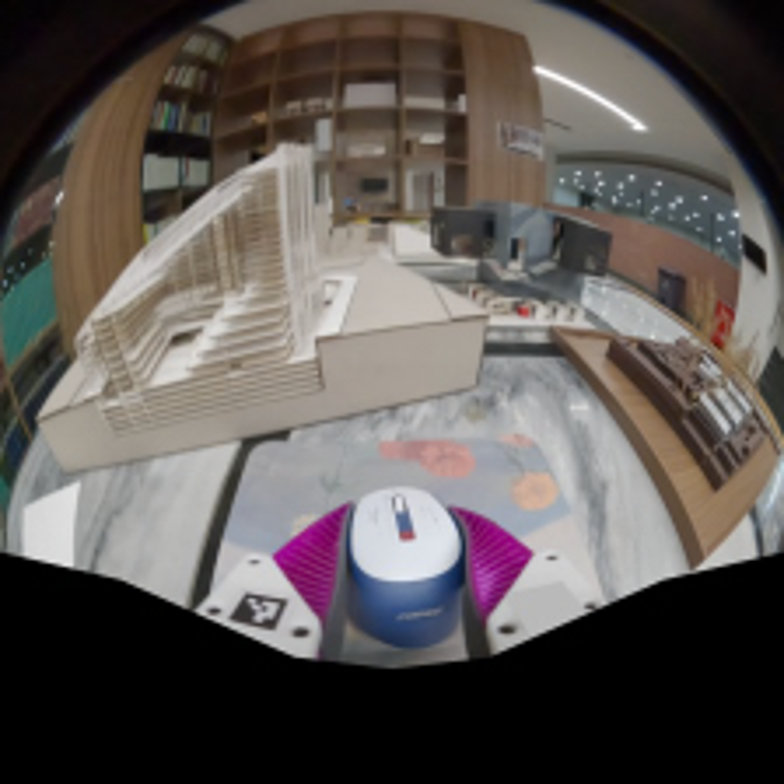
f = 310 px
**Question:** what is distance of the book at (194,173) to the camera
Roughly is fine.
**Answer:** 1.46 m

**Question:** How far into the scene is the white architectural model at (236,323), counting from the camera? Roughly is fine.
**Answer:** 0.22 m

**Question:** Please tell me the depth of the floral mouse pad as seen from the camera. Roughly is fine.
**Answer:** 0.22 m

